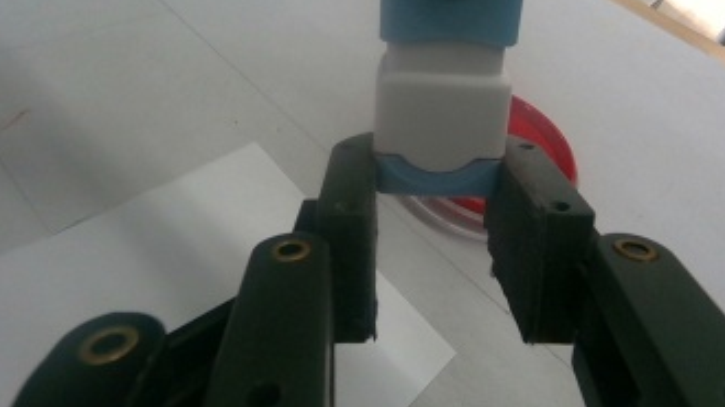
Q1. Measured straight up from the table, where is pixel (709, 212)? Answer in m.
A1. approximately 0.000 m

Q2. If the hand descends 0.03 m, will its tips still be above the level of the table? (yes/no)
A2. yes

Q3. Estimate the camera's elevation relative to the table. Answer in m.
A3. approximately 0.138 m

